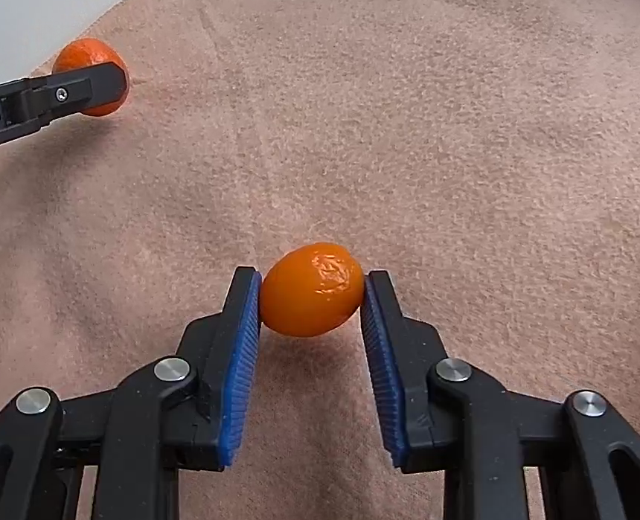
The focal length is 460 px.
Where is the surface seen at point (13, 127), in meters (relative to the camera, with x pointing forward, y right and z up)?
(0.117, -0.098, 0.037)

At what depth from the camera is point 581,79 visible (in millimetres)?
162

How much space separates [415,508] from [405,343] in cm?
5.2

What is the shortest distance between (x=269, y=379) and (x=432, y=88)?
13.2 centimetres

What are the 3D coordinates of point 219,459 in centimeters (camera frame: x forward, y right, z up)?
(7.3, -1.7, -3.5)

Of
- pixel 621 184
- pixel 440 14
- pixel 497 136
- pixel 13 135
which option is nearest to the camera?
pixel 13 135

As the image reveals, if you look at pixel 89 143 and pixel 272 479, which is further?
pixel 89 143

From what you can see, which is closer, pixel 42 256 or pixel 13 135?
pixel 13 135

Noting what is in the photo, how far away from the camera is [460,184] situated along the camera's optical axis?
0.510ft

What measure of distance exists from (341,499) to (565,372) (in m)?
0.071

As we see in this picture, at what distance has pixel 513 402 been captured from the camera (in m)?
0.081

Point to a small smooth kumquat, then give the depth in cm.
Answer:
[312,289], 12.0 cm

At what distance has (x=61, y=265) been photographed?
0.169 metres

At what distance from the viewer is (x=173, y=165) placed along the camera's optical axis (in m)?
0.185

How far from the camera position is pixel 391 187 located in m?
0.161

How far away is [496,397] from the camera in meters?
0.076

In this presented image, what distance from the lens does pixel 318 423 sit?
0.410 ft

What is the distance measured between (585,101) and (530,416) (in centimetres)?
14.0
